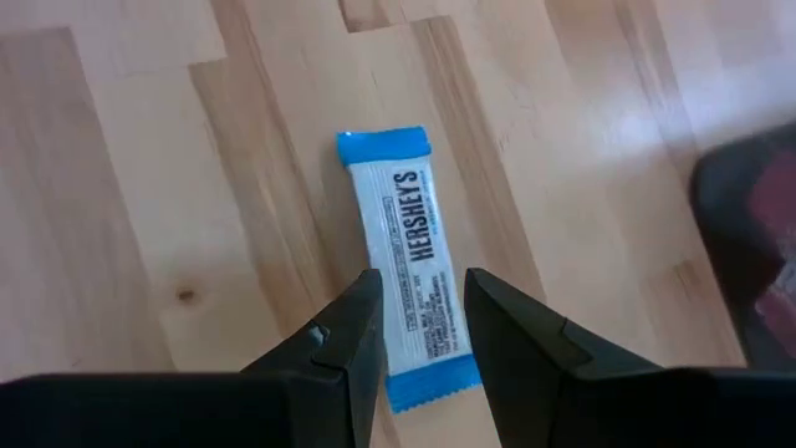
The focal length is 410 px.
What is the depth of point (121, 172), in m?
0.127
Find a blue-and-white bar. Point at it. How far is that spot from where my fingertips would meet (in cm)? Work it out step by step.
Where the fingertips would meet: pixel (433, 289), depth ≈ 10.9 cm
Blue-and-white bar: pixel (411, 254), depth ≈ 13.5 cm
Ahead = object depth - fingertip depth = 13.5 - 10.9 = 2.6 cm
Right of the fingertips ≈ -0.5 cm
Down from the fingertips ≈ -0.7 cm
Straight-line distance = sqrt(ahead^2 + right^2 + down^2) = sqrt(2.6^2 + (-0.5)^2 + (-0.7)^2) = 2.7 cm
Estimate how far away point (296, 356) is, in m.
0.062
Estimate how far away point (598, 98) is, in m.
0.174
